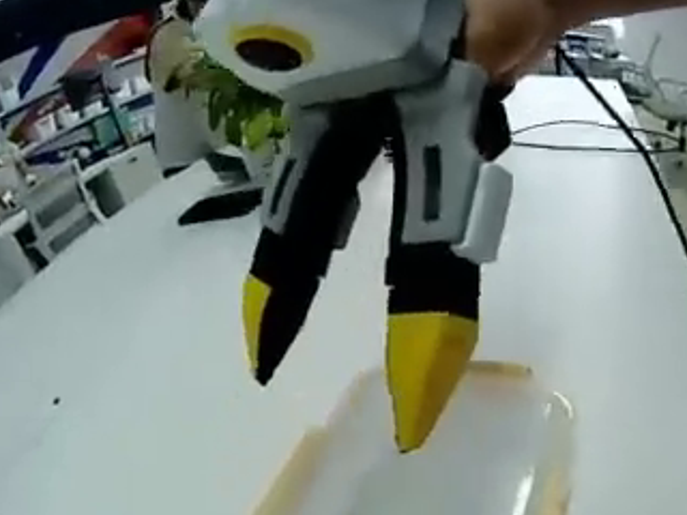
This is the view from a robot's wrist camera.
Along the camera's viewing axis, the white bench at (89, 447) is 32.9 cm out.
Along the camera's viewing axis, the surface at (59, 378) is 44.7 cm out.
Along the camera's viewing axis, the surface at (78, 466) is 31.0 cm out.
Along the camera's viewing axis, the surface at (537, 204) is 52.1 cm out.
Along the camera's viewing axis, the surface at (344, 292) is 43.3 cm out.
Along the camera's viewing axis, the surface at (441, 196) is 13.9 cm out.
The depth at the surface at (481, 430) is 25.4 cm.
